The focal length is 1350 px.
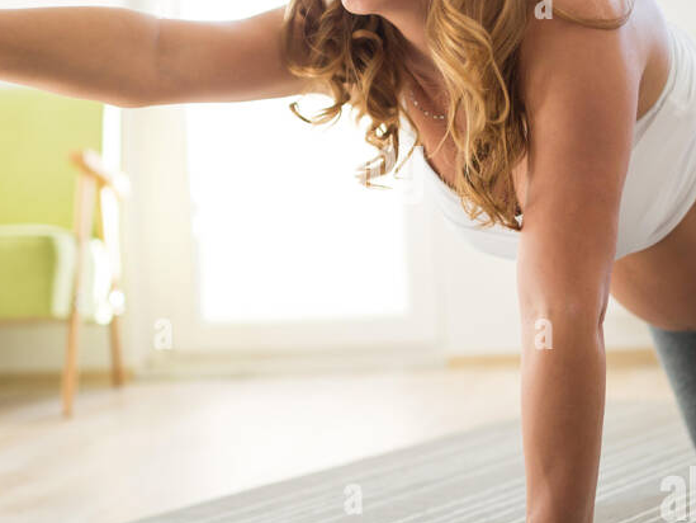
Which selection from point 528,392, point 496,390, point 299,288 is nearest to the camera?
point 528,392

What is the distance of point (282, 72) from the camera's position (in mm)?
1418

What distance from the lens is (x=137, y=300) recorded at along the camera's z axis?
401 cm

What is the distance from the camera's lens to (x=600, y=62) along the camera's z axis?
1204 millimetres

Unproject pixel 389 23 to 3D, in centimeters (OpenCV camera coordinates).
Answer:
(4, -24, 138)

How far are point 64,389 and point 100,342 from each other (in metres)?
0.47

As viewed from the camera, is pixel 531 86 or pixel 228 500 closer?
pixel 531 86

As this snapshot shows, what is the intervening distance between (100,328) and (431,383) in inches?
40.9

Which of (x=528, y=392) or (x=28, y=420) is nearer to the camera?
(x=528, y=392)

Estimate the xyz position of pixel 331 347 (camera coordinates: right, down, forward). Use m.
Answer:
(-0.05, 0.25, 3.92)

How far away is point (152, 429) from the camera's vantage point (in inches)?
115

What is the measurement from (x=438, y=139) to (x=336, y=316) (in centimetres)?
253

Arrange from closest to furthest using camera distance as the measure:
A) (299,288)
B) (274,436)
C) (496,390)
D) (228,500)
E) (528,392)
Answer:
1. (528,392)
2. (228,500)
3. (274,436)
4. (496,390)
5. (299,288)

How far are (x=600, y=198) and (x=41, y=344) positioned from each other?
306 centimetres

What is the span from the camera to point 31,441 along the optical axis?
2818 millimetres

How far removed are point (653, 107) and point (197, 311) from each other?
8.99 feet

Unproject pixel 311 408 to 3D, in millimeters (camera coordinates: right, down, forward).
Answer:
(-86, 344, 3189)

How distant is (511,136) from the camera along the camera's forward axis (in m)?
1.24

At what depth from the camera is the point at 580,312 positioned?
1.15 meters

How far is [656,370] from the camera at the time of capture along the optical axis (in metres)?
3.51

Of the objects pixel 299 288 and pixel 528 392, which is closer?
pixel 528 392

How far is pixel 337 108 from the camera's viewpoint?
141 centimetres

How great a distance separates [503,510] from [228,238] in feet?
7.31
